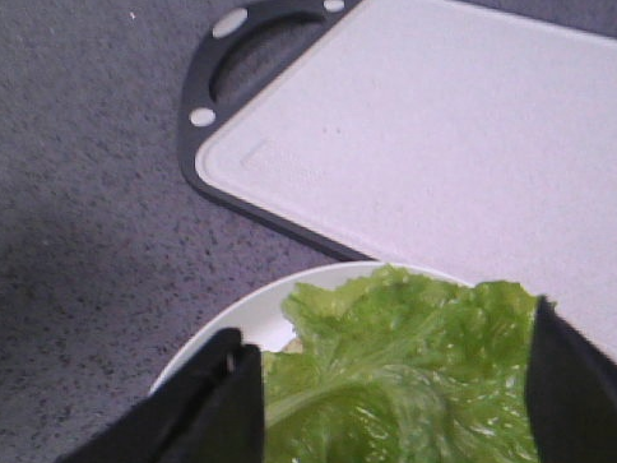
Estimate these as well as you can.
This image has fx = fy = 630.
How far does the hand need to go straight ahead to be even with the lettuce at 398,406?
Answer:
0.076 meters.
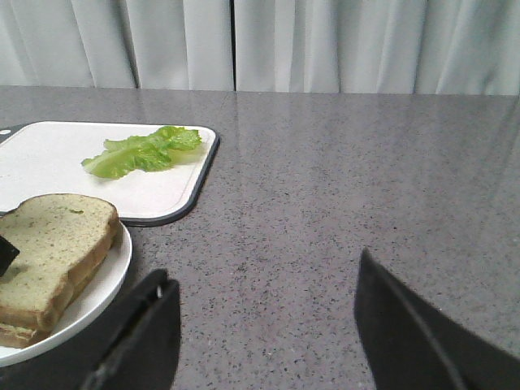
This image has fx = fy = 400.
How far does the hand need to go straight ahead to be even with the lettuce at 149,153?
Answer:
0.400 meters.
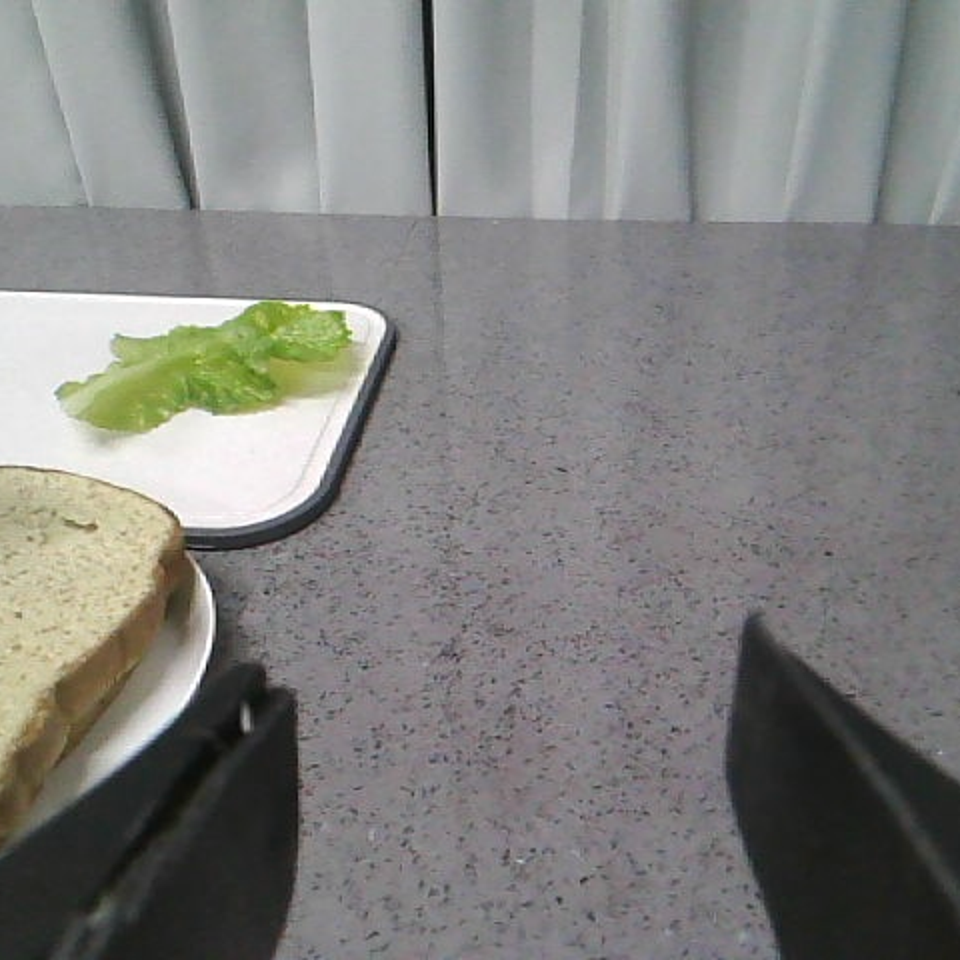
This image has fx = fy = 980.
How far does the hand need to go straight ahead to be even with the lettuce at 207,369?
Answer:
0.401 meters.
